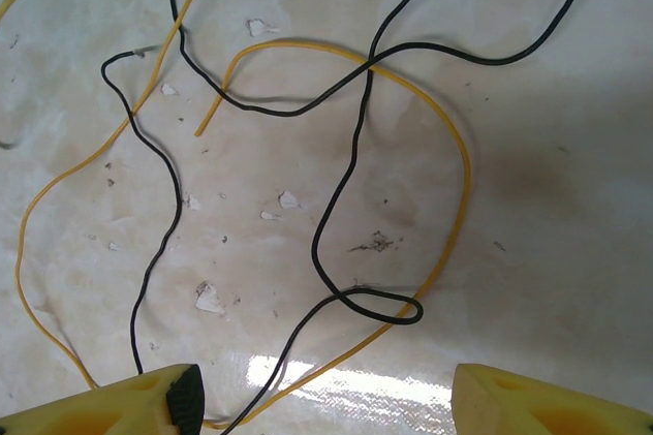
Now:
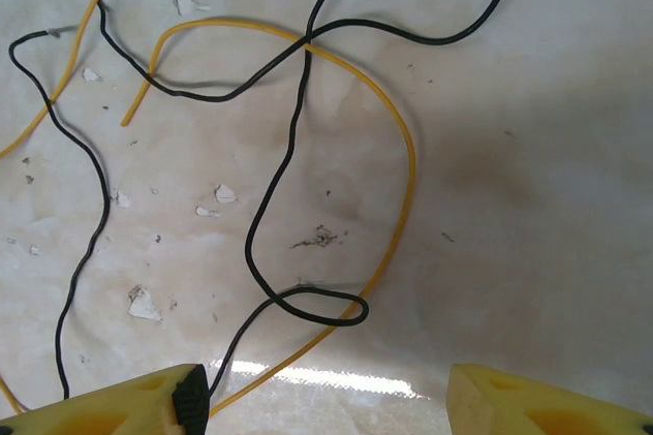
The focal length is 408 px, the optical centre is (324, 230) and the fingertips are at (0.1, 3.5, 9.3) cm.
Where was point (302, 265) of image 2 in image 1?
[359, 267]
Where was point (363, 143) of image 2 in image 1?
[420, 155]
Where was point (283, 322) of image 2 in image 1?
[338, 321]
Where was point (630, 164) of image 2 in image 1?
out of view
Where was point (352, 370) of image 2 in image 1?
[404, 367]
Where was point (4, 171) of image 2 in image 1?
[89, 174]
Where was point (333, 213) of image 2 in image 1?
[389, 220]
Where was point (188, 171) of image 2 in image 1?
[254, 178]
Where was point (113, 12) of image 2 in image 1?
[191, 34]
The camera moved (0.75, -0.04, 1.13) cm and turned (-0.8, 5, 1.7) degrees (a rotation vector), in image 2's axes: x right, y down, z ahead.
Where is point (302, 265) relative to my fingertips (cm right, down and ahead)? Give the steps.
Match in image 1: (359, 267)
Lens distortion: small
With the camera's turn undone = (359, 267) rotated by (0.8, -5, -1.7) degrees = (324, 261)
Parallax in x = 324 - 302 = 22 px
Pixels from centre = 324 - 324 = 0 px
Depth = (focal length × move right - pixels from centre × move ahead) / parallax = (408 × 0.75 - 0 × 1.13) / 22 = (306 - 0) / 22 = 306 / 22 = 13.9 cm
Right of the camera = (x - centre x) × depth / focal length = (302 - 324) × 13.9 / 408 = -0.7 cm
Down from the camera = (y - centre y) × depth / focal length = (265 - 230) × 13.9 / 408 = 1.2 cm
From the fingertips = (right, down, depth) - fingertips = (-0.7, 1.2, 13.9) - (0.1, 3.5, 9.3) = (-0.8, -2.3, 4.6) cm
Between the fingers? no
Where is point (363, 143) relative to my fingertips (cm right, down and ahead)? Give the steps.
Match in image 1: (420, 155)
Lens distortion: small
With the camera's turn undone = (420, 155) rotated by (0.8, -5, -1.7) degrees = (381, 148)
Parallax in x = 381 - 363 = 18 px
Pixels from centre = 381 - 324 = 57 px
Depth = (focal length × move right - pixels from centre × move ahead) / parallax = (408 × 0.75 - 57 × 1.13) / 18 = (306 - 64.41) / 18 = 241.59 / 18 = 13.4 cm
Right of the camera = (x - centre x) × depth / focal length = (363 - 324) × 13.4 / 408 = 1.3 cm
Down from the camera = (y - centre y) × depth / focal length = (143 - 230) × 13.4 / 408 = -2.9 cm
From the fingertips = (right, down, depth) - fingertips = (1.3, -2.9, 13.4) - (0.1, 3.5, 9.3) = (1.2, -6.4, 4.1) cm
Between the fingers? no
